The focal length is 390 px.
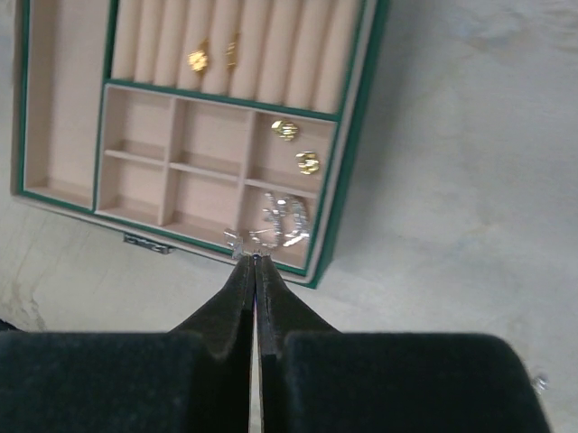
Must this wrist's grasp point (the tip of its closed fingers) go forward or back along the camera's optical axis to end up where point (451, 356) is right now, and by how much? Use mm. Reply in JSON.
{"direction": "back", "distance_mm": 115}

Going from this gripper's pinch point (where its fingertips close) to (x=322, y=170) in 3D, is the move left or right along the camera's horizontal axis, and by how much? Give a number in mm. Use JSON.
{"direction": "right", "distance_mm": 32}

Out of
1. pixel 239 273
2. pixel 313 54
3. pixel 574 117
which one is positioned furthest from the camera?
pixel 574 117

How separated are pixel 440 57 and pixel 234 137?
0.132 meters

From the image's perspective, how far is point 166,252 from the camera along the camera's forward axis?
0.247 meters

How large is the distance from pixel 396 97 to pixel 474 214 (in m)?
0.087

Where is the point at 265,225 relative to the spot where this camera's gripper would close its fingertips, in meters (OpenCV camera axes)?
(-0.002, -0.012, 0.092)

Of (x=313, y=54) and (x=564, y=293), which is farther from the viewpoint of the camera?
(x=564, y=293)

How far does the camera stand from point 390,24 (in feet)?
0.802

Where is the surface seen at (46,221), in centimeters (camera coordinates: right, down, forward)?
(-21.9, 0.4, 33.7)

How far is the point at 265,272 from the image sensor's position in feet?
0.393

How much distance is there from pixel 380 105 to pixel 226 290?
190 millimetres

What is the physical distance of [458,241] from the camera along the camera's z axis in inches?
10.10

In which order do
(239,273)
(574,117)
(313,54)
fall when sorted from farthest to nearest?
(574,117), (313,54), (239,273)

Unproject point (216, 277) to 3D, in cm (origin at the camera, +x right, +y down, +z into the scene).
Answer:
(-5.7, 4.8, 30.3)

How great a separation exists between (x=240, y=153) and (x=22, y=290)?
0.282 meters

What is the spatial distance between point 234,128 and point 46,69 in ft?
0.469

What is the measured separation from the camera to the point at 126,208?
0.847 feet

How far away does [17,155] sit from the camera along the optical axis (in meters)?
0.258

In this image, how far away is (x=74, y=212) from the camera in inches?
9.95

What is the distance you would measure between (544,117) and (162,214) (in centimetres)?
23.2

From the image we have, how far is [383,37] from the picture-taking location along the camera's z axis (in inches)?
9.70

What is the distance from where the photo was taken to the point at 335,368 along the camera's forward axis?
32mm

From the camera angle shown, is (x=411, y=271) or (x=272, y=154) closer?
(x=272, y=154)

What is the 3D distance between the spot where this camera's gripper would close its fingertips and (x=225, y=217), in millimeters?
103

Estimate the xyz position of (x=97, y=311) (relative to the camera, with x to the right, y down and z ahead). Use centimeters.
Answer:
(-17.3, 8.6, 34.0)
